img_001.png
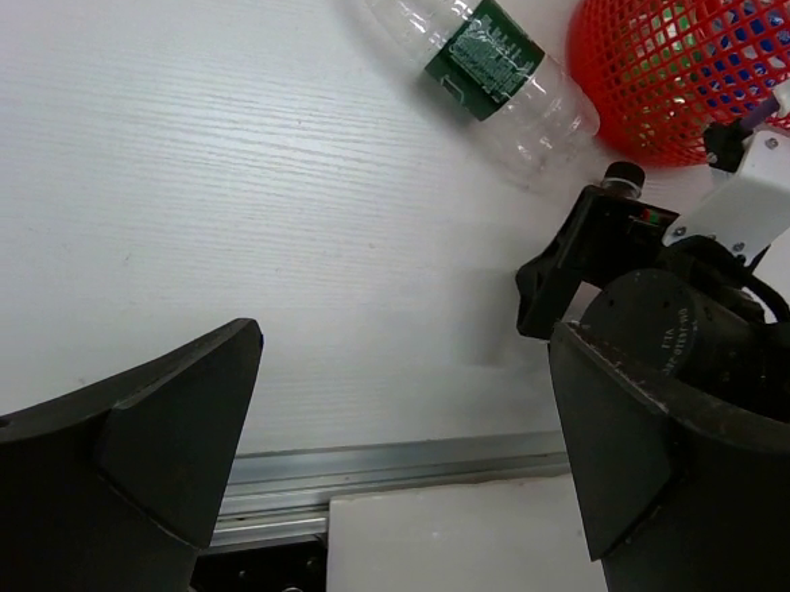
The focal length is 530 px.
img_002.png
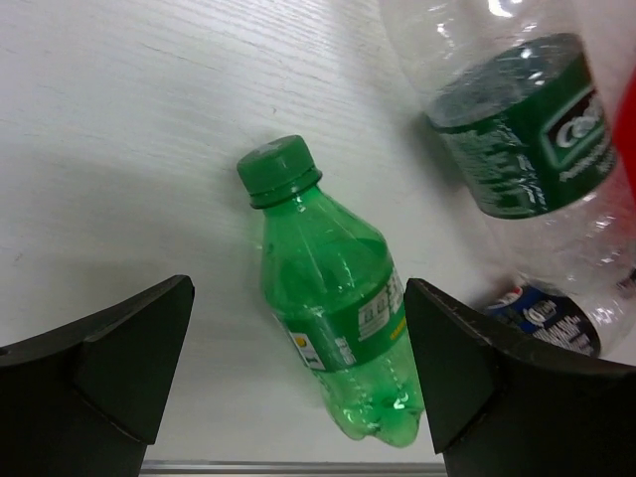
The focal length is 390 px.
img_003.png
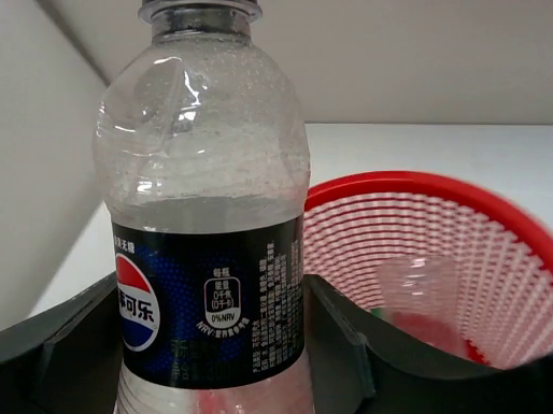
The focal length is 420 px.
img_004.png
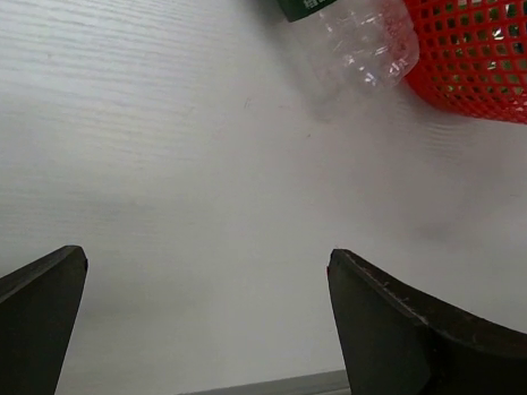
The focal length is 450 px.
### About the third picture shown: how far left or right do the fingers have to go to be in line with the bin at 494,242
Right 18.1 centimetres

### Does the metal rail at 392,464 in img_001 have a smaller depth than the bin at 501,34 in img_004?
Nope

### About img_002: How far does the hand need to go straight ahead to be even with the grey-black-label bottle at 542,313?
2.5 centimetres

